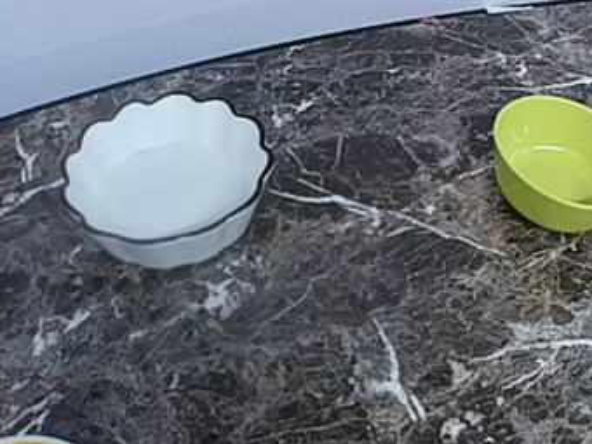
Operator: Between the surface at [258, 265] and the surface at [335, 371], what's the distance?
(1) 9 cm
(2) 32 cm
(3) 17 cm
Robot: (1)
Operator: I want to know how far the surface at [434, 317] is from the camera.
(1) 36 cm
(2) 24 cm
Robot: (1)
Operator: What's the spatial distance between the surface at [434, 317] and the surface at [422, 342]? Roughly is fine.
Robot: 2 cm
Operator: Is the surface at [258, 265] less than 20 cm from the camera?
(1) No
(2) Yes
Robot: (1)
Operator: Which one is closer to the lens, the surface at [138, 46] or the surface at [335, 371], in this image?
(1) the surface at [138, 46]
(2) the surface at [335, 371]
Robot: (2)
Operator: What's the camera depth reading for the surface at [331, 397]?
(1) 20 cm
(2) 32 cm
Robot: (2)
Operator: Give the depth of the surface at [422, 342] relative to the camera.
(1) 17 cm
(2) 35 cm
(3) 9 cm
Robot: (2)
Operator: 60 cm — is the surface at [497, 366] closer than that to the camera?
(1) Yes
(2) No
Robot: (1)
